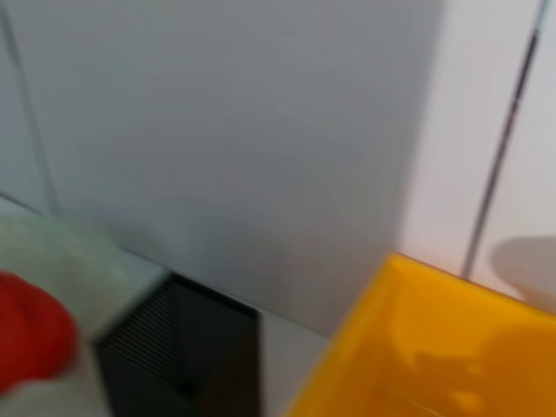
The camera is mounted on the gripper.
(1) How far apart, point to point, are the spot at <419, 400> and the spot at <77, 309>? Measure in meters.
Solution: 0.285 m
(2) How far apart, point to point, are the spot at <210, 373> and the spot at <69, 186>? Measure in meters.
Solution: 0.266 m
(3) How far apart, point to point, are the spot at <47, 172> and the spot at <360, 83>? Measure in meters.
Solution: 0.358 m
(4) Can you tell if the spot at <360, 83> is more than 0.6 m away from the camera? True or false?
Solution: False
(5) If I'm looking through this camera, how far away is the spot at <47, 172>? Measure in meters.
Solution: 0.534 m
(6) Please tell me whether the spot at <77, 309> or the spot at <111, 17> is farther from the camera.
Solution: The spot at <77, 309>
